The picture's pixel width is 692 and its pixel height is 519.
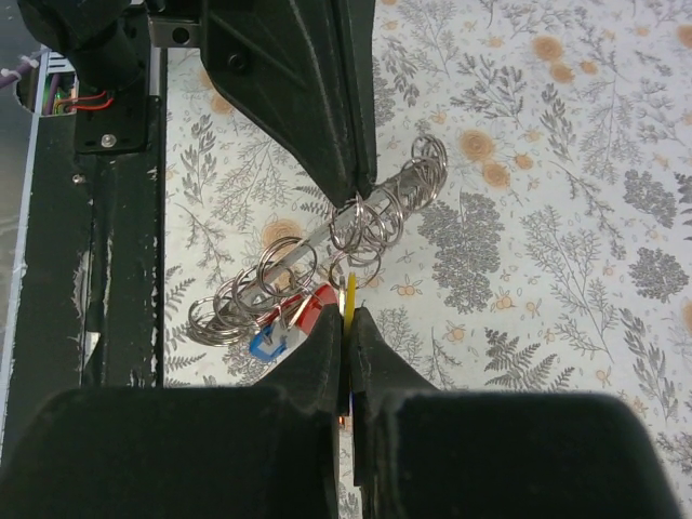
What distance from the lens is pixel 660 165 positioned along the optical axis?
47.7cm

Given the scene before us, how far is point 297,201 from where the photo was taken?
17.05 inches

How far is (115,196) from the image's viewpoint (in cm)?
42.1

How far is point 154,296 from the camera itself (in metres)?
0.392

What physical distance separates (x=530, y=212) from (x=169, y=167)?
381mm

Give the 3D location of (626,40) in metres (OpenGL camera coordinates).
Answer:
(0.356, 0.288, -0.538)

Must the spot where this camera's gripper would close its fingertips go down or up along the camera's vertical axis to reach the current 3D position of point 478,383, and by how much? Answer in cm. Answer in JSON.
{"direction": "down", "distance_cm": 9.0}

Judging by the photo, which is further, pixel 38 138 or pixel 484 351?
pixel 38 138

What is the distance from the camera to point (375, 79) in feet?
1.613

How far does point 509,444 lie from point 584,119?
561 millimetres

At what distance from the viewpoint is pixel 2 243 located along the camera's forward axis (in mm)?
397

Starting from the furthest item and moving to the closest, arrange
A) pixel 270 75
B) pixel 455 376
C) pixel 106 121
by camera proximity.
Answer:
pixel 106 121
pixel 455 376
pixel 270 75

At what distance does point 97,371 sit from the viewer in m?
0.366

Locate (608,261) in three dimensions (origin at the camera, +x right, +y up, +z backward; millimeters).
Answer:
(267, 3, -434)

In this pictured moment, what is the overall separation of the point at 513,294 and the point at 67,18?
0.460 meters

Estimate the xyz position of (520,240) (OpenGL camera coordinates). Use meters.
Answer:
(0.176, 0.025, -0.435)

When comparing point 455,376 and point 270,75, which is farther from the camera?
point 455,376

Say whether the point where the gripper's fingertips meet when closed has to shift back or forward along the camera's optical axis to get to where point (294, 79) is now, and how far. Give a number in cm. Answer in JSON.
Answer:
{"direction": "back", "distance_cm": 2.1}

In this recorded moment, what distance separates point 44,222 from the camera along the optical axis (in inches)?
15.92

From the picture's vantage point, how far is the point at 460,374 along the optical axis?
0.387 m

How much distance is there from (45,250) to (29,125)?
0.149 m

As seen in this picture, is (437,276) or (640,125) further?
(640,125)

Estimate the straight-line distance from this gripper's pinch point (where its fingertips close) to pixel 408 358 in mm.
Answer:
255

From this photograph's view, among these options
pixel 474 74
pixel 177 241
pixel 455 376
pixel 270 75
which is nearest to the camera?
pixel 270 75

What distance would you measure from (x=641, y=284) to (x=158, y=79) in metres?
0.563

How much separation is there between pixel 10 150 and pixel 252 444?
1.773 feet

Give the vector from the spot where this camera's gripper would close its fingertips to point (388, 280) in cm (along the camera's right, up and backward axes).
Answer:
(3.8, 0.3, -26.3)
